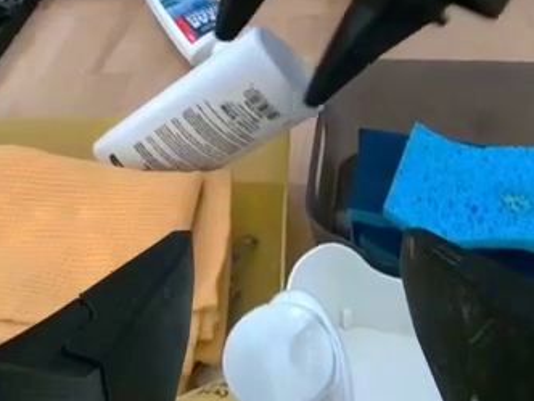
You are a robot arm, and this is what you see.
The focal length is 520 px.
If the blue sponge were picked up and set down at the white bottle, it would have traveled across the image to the left.
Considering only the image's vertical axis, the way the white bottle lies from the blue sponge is up.
